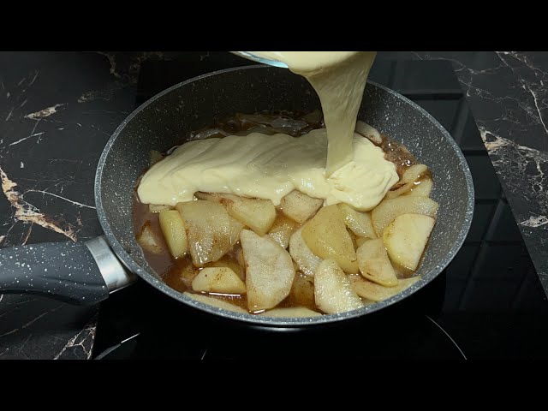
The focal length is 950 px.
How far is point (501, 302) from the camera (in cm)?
66.1
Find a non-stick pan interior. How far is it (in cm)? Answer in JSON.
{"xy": [262, 97], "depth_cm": 75.8}
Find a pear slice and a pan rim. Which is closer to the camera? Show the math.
Pear slice: pixel (265, 271), depth ≈ 64.6 cm
Pan rim: pixel (261, 318), depth ≈ 57.8 cm
Depths: 57.8 < 64.6
Closer: pan rim
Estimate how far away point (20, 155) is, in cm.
74.6
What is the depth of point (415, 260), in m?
0.664
